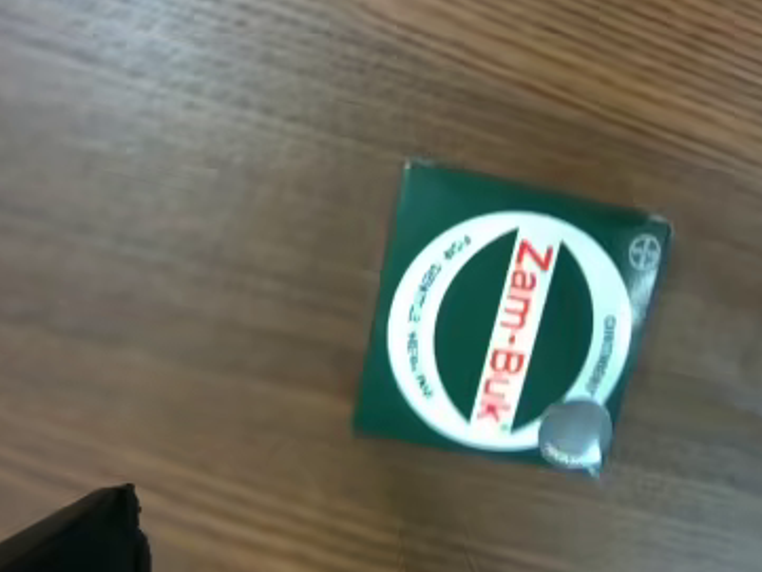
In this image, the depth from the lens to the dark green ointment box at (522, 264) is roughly 15 cm.
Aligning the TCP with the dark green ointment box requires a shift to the right.
